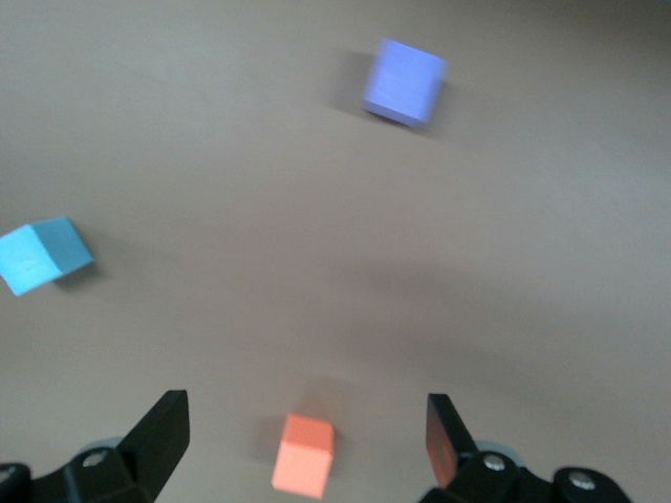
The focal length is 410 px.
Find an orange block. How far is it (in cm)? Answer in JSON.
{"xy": [304, 467], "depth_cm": 49.0}
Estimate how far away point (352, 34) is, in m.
0.442
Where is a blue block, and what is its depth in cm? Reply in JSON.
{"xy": [42, 256], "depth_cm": 42.8}
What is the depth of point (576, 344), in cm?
51.7
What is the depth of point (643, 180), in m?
0.474
